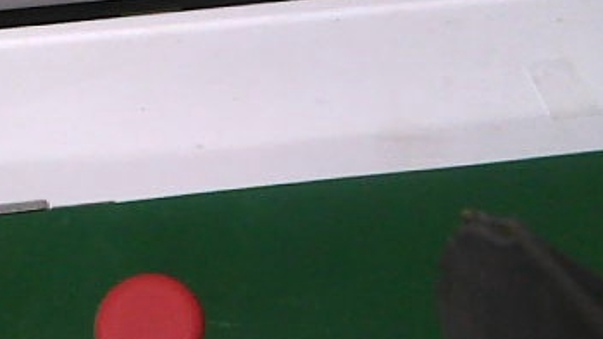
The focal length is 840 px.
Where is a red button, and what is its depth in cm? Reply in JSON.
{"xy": [149, 327], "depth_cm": 30.7}
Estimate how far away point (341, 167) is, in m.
0.494
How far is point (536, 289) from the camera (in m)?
0.090
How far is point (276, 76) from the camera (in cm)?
54.2
